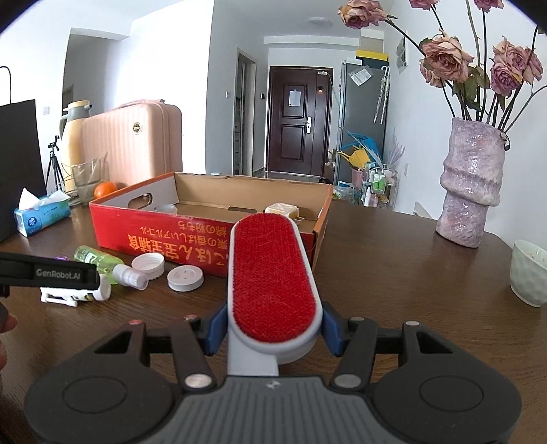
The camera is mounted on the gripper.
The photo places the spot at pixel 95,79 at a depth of 2.529 meters.
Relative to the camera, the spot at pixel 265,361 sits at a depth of 0.102 meters.
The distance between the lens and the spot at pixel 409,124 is 1.552 meters.
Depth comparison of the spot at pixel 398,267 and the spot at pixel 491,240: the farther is the spot at pixel 491,240.
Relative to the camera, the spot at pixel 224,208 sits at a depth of 0.497 meters.
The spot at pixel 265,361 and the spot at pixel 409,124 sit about 2.016 meters from each other.
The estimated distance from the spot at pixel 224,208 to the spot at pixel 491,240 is 0.621 meters.
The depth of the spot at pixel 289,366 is 0.181 meters.
